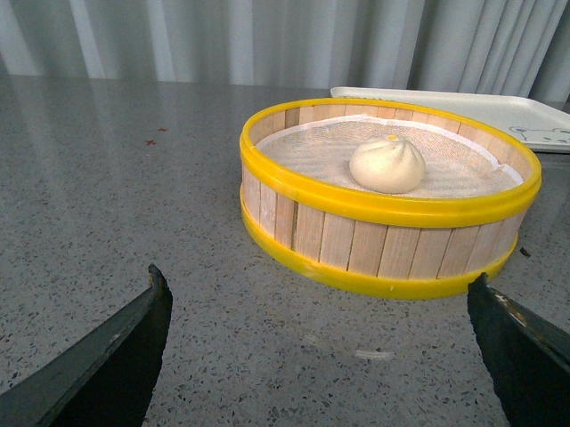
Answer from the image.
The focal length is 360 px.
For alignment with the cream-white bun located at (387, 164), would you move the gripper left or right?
right
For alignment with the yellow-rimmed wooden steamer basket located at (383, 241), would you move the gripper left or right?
right
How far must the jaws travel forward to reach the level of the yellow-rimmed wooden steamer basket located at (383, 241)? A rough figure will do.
0.08 meters
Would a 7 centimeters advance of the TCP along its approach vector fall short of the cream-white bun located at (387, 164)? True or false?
true
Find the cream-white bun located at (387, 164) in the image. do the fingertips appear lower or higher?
lower
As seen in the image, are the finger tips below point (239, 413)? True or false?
false
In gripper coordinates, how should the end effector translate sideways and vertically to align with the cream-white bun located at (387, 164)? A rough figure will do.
right: 0.07 meters / down: 0.03 meters
